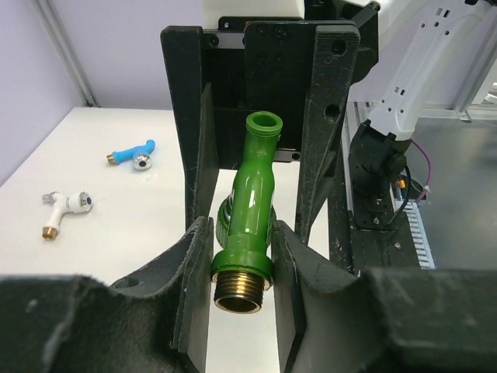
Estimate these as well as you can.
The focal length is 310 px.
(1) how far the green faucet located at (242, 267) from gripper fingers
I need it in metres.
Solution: 0.040 metres
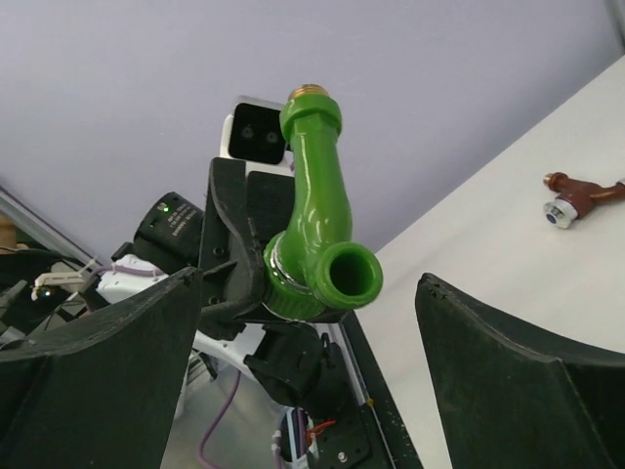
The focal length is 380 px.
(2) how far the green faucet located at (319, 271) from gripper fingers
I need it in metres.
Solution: 0.028 metres
